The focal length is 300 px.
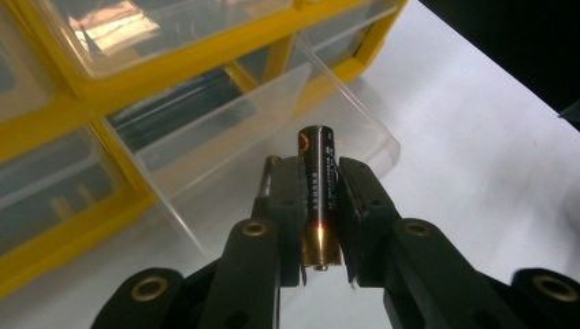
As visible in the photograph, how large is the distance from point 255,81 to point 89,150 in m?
0.144

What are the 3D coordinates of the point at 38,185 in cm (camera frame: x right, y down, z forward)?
(-10.3, 0.9, 12.1)

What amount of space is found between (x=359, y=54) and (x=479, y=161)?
0.174 meters

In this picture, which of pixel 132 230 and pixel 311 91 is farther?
pixel 311 91

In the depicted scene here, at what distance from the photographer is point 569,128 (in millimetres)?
383

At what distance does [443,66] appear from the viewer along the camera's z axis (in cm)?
37.8

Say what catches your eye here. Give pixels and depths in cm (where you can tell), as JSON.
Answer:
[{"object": "pulled-out clear drawer", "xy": [274, 130]}, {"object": "battery", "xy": [315, 199], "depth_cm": 8.9}]

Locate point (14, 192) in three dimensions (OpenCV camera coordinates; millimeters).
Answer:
(-109, 11, 116)

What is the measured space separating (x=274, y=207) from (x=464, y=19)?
20.57 inches

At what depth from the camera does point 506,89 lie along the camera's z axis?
1.272 feet

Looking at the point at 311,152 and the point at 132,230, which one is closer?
the point at 311,152

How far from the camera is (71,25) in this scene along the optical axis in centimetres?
10.5

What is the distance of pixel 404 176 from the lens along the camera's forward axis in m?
0.288

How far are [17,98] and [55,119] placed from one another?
0.041 feet

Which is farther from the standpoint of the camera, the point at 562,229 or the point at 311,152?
the point at 562,229

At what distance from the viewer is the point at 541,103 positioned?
1.287 feet

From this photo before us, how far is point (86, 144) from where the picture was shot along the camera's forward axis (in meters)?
0.127

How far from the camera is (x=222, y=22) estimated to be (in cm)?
14.7
